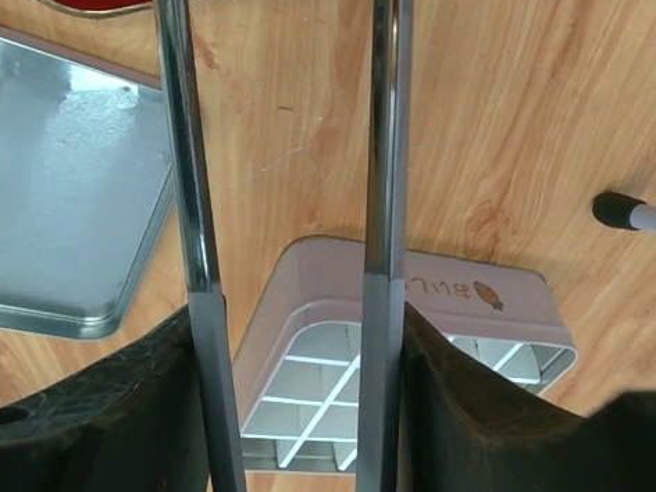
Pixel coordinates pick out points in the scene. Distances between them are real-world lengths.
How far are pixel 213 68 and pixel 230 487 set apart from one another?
0.614 ft

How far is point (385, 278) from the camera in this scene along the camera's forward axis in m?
0.104

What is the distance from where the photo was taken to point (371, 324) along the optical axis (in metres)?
0.107

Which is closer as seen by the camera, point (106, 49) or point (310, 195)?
point (106, 49)

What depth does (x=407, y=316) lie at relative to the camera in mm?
123

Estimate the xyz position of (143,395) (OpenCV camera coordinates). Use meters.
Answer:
(-0.026, 0.021, 0.084)

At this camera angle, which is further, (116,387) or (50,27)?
(50,27)

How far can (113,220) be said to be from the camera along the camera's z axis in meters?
0.305

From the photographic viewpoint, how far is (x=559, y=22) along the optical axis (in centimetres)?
25.6

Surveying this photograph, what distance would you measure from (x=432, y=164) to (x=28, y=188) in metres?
0.199

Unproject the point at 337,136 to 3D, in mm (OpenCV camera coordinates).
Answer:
(4, -53, 286)

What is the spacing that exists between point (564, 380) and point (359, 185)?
0.980ft

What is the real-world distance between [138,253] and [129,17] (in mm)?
135

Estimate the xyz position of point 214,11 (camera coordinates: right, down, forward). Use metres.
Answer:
(-0.045, -0.093, 0.234)

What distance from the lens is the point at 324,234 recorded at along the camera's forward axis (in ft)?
1.096

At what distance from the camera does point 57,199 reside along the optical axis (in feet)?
0.952

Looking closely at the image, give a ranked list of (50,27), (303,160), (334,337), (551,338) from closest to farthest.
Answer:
(50,27) → (303,160) → (334,337) → (551,338)

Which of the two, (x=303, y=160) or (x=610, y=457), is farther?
(x=303, y=160)

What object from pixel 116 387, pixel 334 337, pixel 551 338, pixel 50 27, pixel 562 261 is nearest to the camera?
pixel 116 387

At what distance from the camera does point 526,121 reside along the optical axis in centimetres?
29.4

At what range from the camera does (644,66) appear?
0.278 m

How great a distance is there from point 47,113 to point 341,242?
162mm

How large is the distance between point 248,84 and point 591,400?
442mm
